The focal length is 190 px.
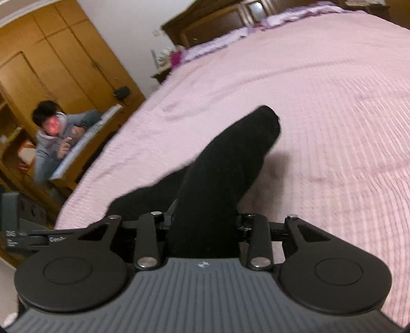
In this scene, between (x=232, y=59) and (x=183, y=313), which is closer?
(x=183, y=313)

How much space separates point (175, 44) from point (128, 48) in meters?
0.81

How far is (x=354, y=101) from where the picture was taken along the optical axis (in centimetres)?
26.6

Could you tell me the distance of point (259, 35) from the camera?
1.08 metres

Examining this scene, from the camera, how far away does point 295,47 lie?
2.019 ft

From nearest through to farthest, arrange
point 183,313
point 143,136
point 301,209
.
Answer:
point 183,313
point 301,209
point 143,136

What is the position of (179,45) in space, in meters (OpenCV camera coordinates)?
(-0.314, -1.402, 2.020)

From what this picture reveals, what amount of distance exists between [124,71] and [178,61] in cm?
124.0

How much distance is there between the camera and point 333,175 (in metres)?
0.20

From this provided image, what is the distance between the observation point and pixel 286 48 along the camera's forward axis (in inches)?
25.33

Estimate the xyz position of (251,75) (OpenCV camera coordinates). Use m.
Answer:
(0.144, -0.270, 0.555)

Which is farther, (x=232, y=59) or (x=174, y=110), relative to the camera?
(x=232, y=59)

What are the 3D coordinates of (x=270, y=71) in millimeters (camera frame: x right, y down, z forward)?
(197, -275, 517)

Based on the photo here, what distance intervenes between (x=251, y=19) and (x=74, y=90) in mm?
2166

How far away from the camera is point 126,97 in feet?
8.21

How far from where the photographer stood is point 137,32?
206.1 centimetres

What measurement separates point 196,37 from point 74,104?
1631 millimetres

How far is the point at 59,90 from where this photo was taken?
166.7 centimetres

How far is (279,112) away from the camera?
0.35 m

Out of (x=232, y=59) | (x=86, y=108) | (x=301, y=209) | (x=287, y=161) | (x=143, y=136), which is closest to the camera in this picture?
(x=301, y=209)

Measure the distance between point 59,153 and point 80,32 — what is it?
2.06 metres

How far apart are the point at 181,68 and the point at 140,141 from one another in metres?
1.02

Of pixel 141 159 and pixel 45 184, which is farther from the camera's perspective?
pixel 45 184
